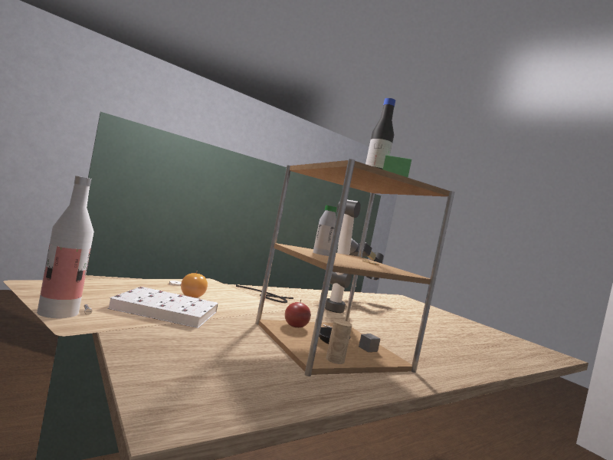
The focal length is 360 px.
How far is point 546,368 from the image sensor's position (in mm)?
1132

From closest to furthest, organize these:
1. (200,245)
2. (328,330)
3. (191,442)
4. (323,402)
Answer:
(191,442)
(323,402)
(328,330)
(200,245)

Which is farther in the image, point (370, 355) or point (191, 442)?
point (370, 355)

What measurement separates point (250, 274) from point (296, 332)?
3.014 ft

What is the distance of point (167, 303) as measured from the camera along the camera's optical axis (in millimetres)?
919

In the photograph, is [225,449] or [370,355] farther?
[370,355]

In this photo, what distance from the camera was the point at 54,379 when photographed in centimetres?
139.5

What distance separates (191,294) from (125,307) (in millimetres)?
235

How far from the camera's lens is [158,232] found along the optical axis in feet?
5.05

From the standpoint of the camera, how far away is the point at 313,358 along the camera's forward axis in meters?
0.72

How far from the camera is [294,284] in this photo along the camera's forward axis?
1990 millimetres

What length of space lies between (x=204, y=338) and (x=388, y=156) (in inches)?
24.00

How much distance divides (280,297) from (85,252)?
2.334 ft

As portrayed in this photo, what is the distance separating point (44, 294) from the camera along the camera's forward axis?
2.452 ft

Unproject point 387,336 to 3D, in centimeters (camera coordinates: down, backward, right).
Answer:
(33.4, -112.9, 25.5)

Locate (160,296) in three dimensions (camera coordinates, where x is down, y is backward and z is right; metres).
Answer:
(0.179, -0.966, -0.393)

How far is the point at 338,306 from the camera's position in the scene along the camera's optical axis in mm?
1296
